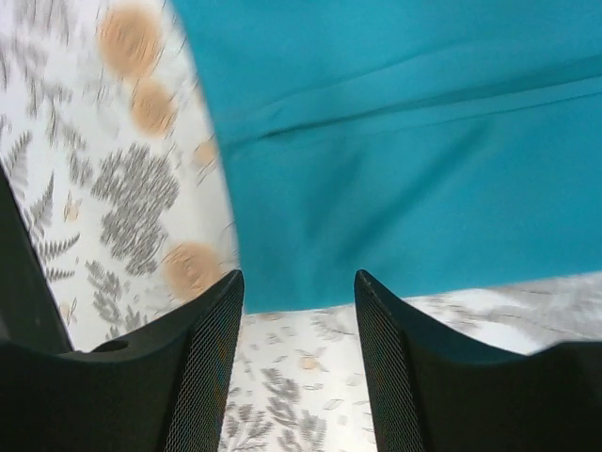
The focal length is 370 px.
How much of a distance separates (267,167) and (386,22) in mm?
101

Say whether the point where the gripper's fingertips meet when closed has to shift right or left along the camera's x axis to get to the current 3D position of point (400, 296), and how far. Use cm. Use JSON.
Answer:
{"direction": "right", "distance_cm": 6.2}

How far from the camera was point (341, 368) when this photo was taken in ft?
0.805

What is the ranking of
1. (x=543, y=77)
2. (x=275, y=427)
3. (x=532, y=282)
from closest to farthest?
1. (x=543, y=77)
2. (x=532, y=282)
3. (x=275, y=427)

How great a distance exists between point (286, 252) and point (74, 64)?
6.93 inches

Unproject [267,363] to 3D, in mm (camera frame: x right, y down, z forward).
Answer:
(-23, 91, 252)

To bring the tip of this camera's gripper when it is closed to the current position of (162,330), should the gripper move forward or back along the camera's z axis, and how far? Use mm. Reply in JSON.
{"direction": "back", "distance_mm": 64}

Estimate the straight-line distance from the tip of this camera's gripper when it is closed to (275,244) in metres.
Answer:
0.082

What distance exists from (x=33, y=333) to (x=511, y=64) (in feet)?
1.175

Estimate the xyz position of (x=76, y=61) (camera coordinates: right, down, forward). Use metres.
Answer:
(-0.139, -0.104, 0.227)

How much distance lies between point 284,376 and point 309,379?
18 millimetres

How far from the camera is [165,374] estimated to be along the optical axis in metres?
0.065

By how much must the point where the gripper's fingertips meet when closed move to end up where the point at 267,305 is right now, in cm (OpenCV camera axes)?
(-2.0, 2.9, 8.7)

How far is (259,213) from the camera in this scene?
0.746 ft

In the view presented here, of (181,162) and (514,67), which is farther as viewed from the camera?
(181,162)

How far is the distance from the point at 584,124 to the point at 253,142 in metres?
0.179

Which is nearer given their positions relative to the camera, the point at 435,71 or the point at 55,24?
the point at 435,71

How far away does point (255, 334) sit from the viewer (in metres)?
0.248

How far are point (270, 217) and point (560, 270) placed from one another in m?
0.171

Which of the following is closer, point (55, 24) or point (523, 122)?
point (523, 122)

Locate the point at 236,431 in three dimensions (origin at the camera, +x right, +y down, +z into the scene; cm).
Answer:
(-4.7, 14.6, 26.6)

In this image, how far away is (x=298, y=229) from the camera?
0.224 metres

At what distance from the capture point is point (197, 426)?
8.4cm

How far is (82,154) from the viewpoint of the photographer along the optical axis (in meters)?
0.238

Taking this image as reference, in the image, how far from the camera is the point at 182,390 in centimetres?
7.4

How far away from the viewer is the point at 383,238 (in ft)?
0.719

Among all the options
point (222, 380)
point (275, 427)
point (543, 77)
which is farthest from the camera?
point (275, 427)
